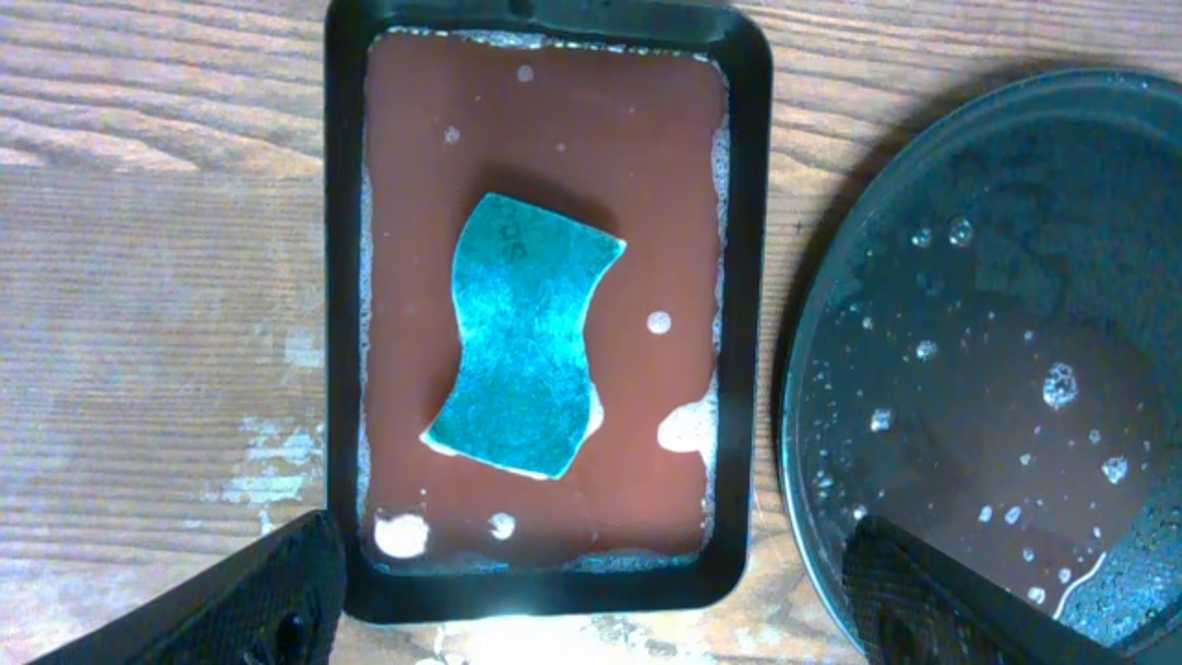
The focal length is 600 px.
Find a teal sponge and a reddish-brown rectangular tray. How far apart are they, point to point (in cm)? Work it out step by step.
Teal sponge: pixel (523, 333), depth ≈ 26.3 cm
Reddish-brown rectangular tray: pixel (351, 370), depth ≈ 27.5 cm
Offset across the image ≈ 8.2 cm
Depth offset = 27.5 − 26.3 = 1.2 cm
Straight-line distance = √(offset across the image² + depth offset²) = √(8.2² + 1.2²) = 8.3 cm
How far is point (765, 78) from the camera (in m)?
0.277
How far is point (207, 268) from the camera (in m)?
0.269
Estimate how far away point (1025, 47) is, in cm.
32.2
